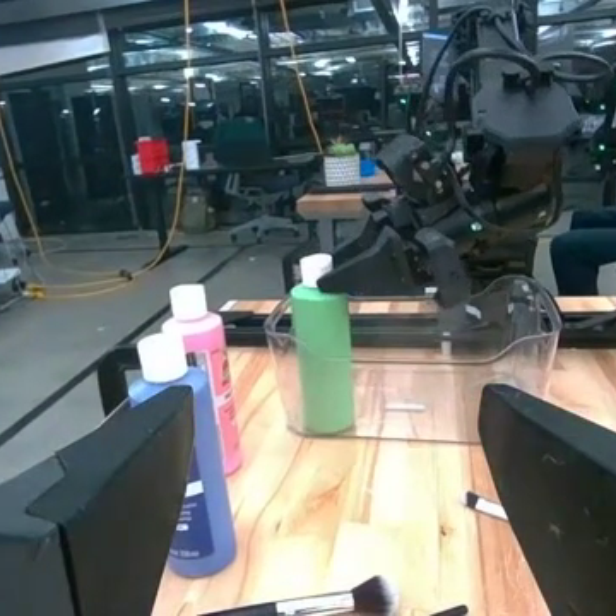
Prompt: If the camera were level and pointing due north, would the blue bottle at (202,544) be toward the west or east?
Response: west

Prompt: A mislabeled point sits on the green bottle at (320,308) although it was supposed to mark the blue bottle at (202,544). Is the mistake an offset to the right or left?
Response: right

